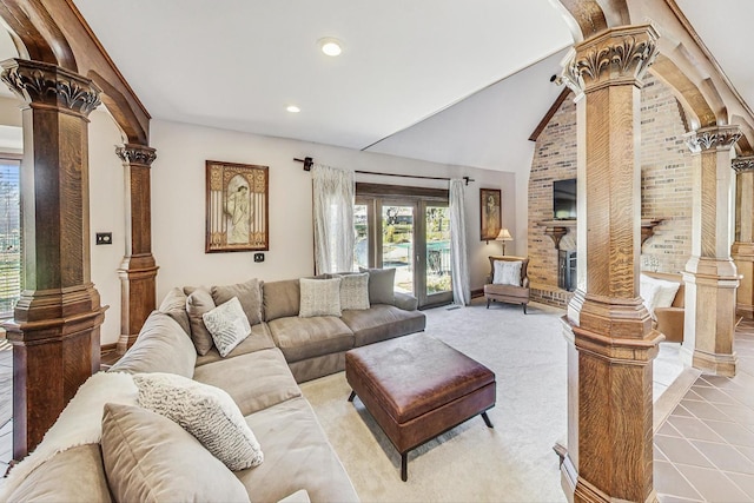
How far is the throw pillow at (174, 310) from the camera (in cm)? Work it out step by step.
Opposite edges: (182, 287), (182, 328)
True size ≈ 32.5 cm
Size in pixels = 328 - 287 = 41 px
Focal length ≈ 300 px
Distance = focal length · true size / size in pixels = 300 · 32.5 / 41 = 237.8 cm
